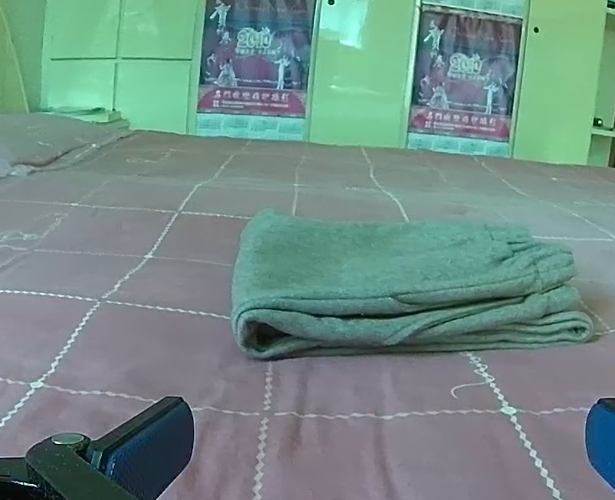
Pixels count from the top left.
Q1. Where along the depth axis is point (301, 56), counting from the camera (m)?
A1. 2.01

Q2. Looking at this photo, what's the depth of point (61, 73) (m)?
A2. 1.99

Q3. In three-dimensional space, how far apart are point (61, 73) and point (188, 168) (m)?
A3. 1.25

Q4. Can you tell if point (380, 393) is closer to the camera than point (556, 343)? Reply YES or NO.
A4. YES.

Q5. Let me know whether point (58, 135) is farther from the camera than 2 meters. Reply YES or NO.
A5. NO.

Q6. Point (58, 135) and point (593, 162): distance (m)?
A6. 2.14

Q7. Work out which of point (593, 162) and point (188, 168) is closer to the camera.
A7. point (188, 168)

